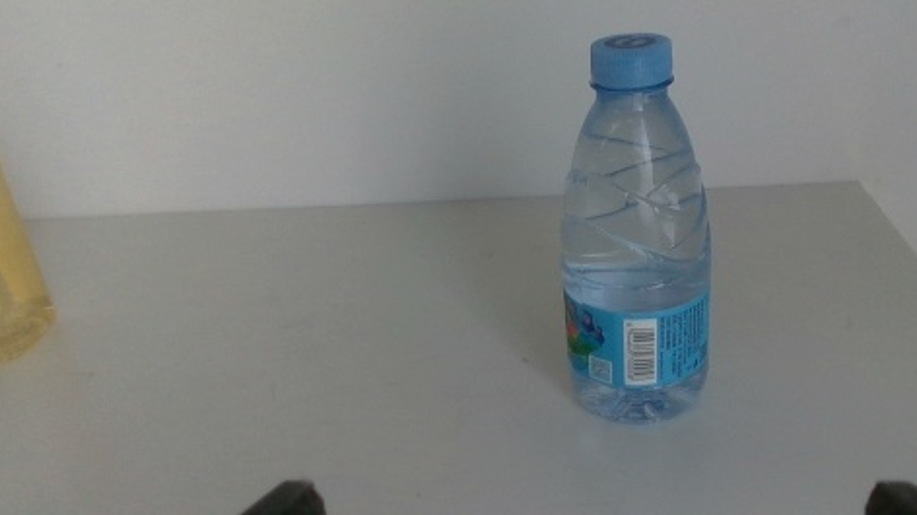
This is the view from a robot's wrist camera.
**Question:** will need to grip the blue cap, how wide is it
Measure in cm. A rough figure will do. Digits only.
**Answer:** 3

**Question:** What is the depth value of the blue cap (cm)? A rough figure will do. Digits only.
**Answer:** 32

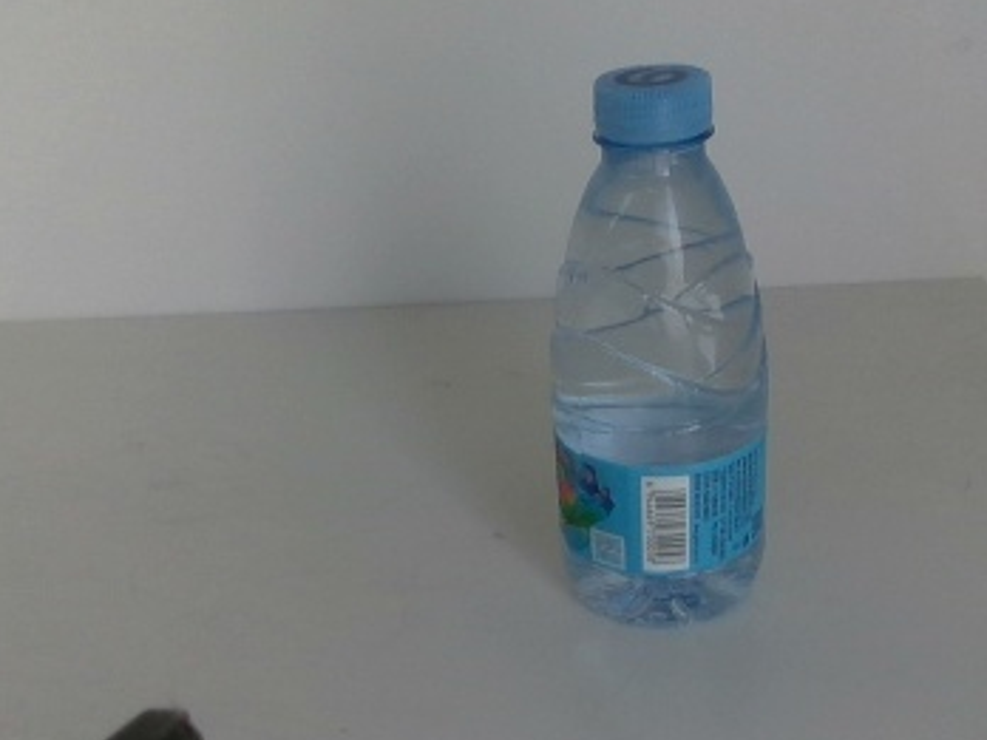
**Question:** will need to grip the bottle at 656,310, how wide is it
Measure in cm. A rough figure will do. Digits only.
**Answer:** 6

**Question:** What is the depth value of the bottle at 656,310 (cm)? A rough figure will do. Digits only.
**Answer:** 35

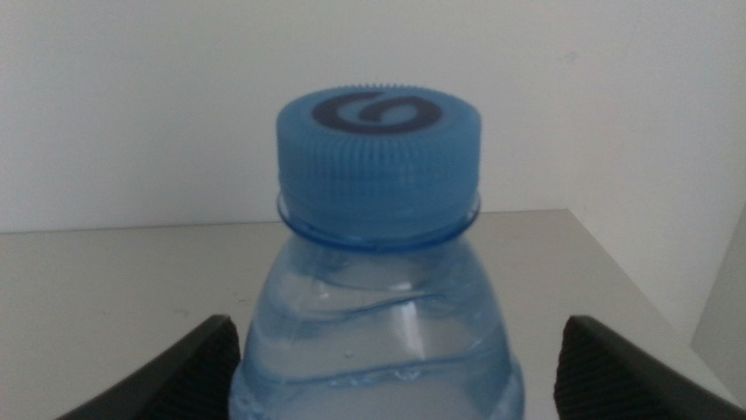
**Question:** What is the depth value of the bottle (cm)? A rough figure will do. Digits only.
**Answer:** 27

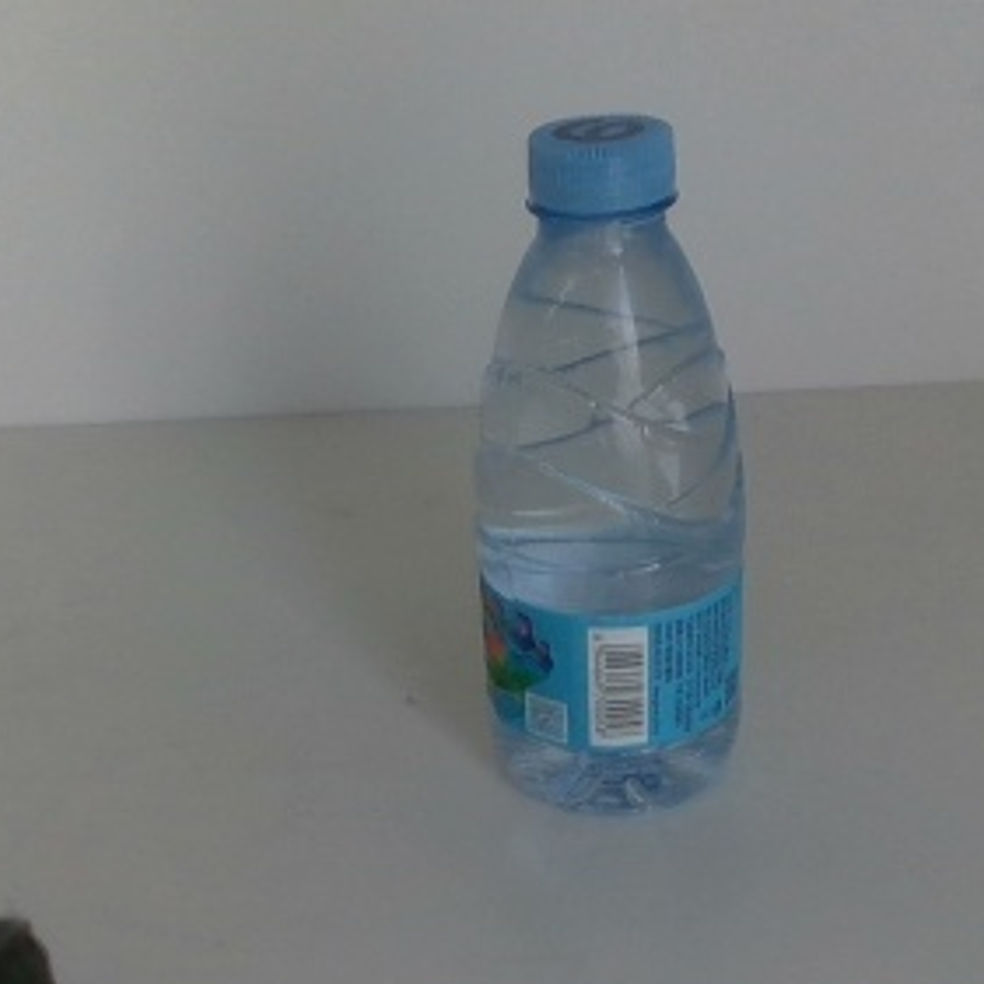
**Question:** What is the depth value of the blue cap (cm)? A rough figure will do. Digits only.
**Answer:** 32

